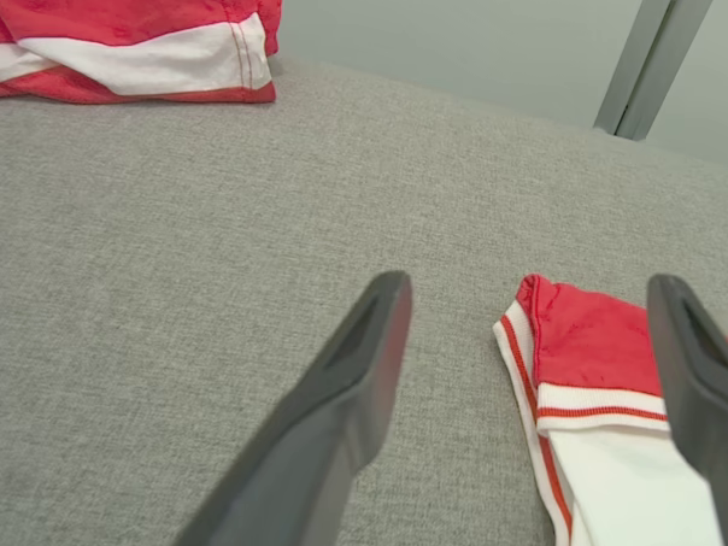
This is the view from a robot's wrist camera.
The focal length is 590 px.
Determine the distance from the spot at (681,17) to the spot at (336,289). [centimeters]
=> approx 60.3 cm
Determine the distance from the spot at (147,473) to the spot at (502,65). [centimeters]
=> approx 63.1 cm
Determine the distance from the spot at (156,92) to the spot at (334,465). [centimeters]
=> approx 31.5 cm
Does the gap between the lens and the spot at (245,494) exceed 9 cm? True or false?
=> False.
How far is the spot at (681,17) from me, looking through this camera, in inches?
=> About 24.1 in from the camera.
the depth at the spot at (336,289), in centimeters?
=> It's 25.6 cm away.
